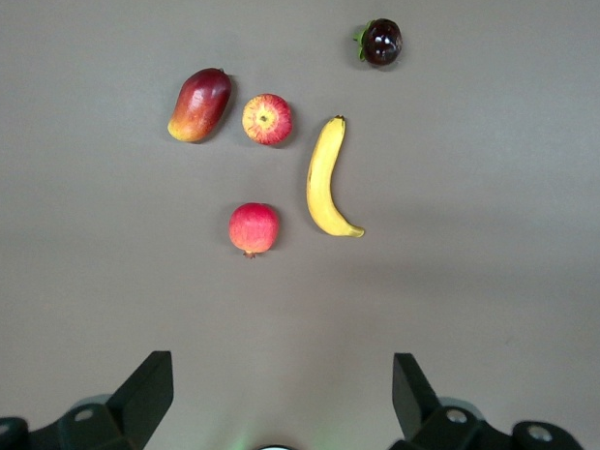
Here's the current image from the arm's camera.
Depth reading at the banana at (326, 178)? Answer: 574 millimeters
Report the depth value at the point at (408, 129). Answer: 589 millimeters
Which is closer: the point at (239, 393), the point at (564, 135)? Answer: the point at (564, 135)
What's the range from the camera to the point at (82, 225)? Answer: 645 millimeters
Report the depth value at the apple at (266, 119). Answer: 537 millimeters
The point at (435, 113) is how far from the camera? Answer: 583 millimeters
is the camera less than 300 millimeters away from the point at (39, 146) Answer: no
